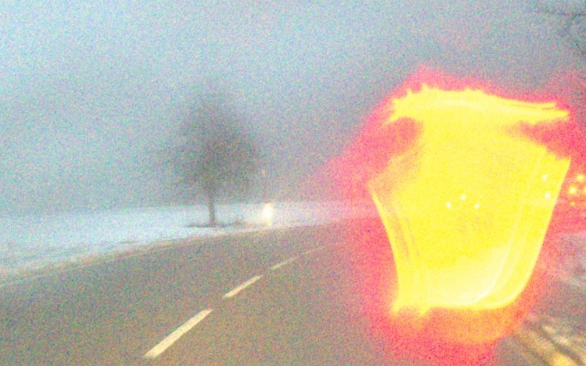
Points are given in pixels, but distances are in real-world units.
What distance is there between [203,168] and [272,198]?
10.2 meters

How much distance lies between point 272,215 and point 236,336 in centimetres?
3588

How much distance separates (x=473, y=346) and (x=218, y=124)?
1877 inches

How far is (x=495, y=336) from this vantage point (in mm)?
13128

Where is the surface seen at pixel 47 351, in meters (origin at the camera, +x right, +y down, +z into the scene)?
(-2.20, 1.44, 11.01)

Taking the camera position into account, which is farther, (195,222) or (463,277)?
(195,222)

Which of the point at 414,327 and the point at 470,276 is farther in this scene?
the point at 470,276

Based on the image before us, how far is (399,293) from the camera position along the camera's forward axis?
18.5m

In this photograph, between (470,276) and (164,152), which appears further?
(164,152)

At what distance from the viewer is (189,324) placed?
1331cm

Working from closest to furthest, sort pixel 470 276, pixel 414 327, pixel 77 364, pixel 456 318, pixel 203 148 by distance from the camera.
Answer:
pixel 77 364, pixel 414 327, pixel 456 318, pixel 470 276, pixel 203 148

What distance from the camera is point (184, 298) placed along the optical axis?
16652mm

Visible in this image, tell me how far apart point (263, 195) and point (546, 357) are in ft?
120

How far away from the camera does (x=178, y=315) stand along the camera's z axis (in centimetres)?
1438

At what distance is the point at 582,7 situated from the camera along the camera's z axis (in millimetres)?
42073

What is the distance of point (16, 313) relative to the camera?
45.8 ft

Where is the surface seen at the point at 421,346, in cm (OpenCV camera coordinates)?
(131, 158, 1234)

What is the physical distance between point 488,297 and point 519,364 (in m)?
7.33

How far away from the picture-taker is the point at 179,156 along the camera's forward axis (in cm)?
6020

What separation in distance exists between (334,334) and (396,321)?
76.6 inches

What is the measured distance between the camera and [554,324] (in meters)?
13.3

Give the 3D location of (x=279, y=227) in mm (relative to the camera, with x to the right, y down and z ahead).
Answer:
(-552, 1676, 48134)

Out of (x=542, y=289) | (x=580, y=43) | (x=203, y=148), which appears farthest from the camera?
(x=203, y=148)
